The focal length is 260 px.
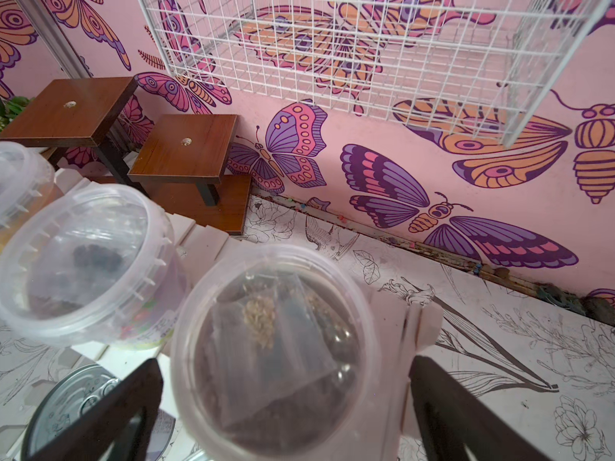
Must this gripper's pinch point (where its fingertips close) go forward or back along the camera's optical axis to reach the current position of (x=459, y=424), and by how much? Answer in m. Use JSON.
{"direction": "back", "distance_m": 0.021}

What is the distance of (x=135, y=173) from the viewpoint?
384mm

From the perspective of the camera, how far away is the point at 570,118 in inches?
11.86

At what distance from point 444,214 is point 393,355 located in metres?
0.370

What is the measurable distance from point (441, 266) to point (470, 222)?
0.083 m

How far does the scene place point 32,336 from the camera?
8.7 cm

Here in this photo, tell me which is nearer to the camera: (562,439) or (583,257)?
(562,439)

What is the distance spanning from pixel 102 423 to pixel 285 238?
1.475 feet

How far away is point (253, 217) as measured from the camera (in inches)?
21.36

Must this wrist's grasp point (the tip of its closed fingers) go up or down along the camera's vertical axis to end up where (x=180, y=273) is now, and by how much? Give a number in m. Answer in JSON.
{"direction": "up", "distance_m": 0.027}

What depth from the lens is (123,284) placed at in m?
0.096

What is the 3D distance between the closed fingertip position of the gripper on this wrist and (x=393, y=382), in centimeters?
6.8

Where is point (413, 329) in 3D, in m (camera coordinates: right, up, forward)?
(0.058, -0.051, 0.150)

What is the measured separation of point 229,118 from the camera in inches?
18.09

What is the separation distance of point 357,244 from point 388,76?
265 mm

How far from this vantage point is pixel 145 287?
102mm

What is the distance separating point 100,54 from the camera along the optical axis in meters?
0.506

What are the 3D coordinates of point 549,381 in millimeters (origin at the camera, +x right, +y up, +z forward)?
(327, -191, 385)

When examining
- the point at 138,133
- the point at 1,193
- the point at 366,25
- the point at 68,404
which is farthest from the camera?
the point at 138,133

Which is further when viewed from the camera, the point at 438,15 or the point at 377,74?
the point at 377,74

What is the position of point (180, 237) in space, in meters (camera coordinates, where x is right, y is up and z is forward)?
(-0.094, -0.005, 0.184)

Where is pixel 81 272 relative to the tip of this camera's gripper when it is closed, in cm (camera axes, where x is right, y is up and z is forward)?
(-8.9, 3.2, 0.7)

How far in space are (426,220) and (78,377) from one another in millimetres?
499

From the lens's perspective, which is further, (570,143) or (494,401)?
(494,401)

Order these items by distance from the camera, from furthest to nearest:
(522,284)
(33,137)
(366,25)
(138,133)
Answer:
(138,133) > (522,284) > (33,137) > (366,25)

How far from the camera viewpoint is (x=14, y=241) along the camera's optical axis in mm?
101

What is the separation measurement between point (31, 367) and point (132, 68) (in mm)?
537
